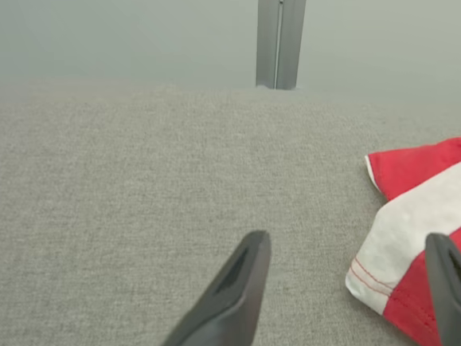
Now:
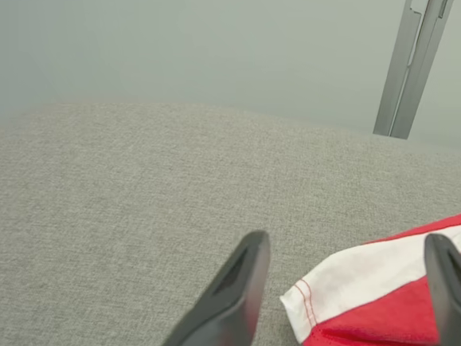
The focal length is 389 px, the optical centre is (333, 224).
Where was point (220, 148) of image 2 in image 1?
[17, 135]
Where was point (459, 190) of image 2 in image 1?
[330, 144]
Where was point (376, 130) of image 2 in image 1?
[259, 80]
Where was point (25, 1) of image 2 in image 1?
out of view
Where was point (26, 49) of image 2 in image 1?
out of view
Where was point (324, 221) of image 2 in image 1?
[152, 212]
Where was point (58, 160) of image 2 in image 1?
out of view
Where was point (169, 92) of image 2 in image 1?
out of view
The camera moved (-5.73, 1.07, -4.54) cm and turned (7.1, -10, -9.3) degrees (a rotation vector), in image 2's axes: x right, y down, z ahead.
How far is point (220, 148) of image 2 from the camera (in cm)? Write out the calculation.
Same point in image 1: (17, 135)
Lens distortion: too large to triangulate
Depth ≈ 34.3 cm
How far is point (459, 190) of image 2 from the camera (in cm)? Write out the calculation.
Same point in image 1: (330, 144)
Lens distortion: small
Corrected for the turn = (330, 144) rotated by (-7.1, 10, 9.3) degrees = (407, 198)
Disparity in x = 407 - 459 = -52 px
Pixels from centre = 407 - 333 = 74 px
Depth = (focal length × move right - pixels from centre × move ahead) / disparity = (389 × (-5.73) - 74 × (-4.54)) / (-52) = (-2228.97 - (-335.96)) / (-52) = -1893.01 / (-52) = 36.4 cm
